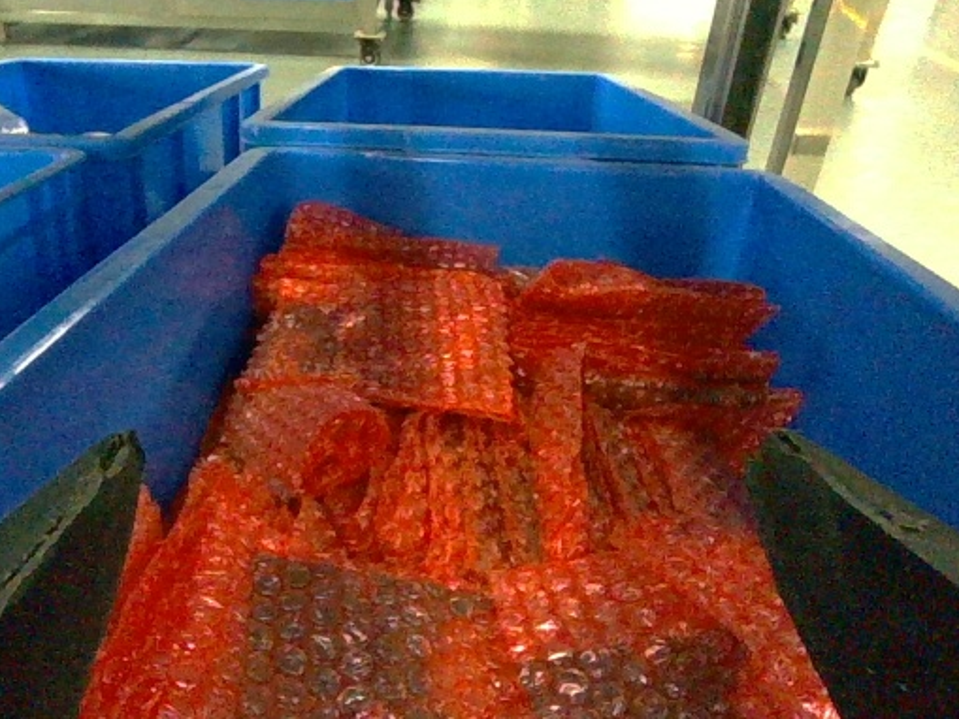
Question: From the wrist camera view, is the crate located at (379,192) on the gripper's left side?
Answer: yes

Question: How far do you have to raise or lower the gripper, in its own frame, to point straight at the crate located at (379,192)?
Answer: down by 139 mm

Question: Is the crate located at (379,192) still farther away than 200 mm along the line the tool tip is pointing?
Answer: yes

